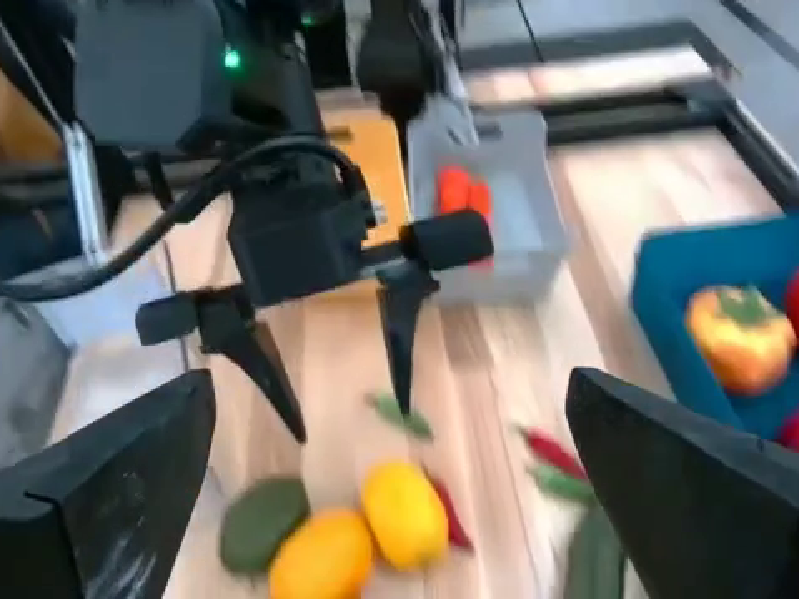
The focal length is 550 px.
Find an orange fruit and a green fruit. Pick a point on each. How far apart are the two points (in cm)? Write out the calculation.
Orange fruit: at (322, 566), depth ≈ 34.8 cm
Green fruit: at (265, 514), depth ≈ 37.9 cm
Difference in the image plane ≈ 4.6 cm
Depth difference = 37.9 - 34.8 = 3.1 cm
Distance = sqrt(difference in the image plane^2 + depth difference^2) = sqrt(4.6^2 + 3.1^2) = 5.5 cm
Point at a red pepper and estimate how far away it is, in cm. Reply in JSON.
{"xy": [546, 450], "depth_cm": 41.8}
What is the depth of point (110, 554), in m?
0.07
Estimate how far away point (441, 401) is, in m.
0.46
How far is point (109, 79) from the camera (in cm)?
20.0
